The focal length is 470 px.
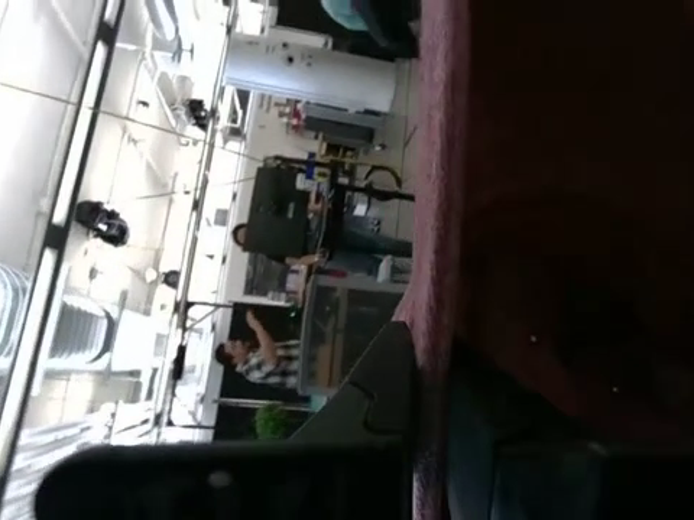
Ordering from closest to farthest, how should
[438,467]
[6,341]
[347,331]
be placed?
[438,467]
[347,331]
[6,341]

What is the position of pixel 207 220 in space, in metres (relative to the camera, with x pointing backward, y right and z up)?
(-4.267, -1.226, 0.353)

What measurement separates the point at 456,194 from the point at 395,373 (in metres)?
0.033

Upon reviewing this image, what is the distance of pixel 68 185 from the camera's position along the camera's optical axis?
2.515 metres

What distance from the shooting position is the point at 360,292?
1783 mm

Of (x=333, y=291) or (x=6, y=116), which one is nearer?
(x=333, y=291)

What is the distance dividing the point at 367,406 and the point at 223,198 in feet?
14.457

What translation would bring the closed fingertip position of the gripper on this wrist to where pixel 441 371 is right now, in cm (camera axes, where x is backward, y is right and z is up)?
(2.5, -0.2, 0.0)

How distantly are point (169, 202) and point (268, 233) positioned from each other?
1.591 m

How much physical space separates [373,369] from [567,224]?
11.5 centimetres

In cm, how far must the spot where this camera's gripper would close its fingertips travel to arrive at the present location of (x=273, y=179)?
320.2

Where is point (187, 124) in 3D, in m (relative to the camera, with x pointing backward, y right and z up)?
(-4.321, -1.421, 1.213)

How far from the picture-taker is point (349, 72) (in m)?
4.216

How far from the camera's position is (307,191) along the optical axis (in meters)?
3.241

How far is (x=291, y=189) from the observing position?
127.09 inches

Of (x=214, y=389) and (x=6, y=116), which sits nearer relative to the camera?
(x=6, y=116)

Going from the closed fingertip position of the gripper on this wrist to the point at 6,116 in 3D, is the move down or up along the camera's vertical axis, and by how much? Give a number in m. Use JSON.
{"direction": "up", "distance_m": 0.719}

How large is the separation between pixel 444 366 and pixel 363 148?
4.573m

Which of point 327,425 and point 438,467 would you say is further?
point 438,467

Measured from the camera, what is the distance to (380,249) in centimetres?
351.4

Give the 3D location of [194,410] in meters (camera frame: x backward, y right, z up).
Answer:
(-3.761, -1.189, -1.189)

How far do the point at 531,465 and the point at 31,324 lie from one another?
113.05 inches

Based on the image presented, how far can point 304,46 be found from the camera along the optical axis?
4.213m

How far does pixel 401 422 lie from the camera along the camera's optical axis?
0.062 m

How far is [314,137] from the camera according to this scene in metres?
4.525

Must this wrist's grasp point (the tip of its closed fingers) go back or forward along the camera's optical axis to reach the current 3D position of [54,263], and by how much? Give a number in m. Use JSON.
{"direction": "forward", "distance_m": 2.361}

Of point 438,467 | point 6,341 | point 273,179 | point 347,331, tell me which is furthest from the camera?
point 273,179
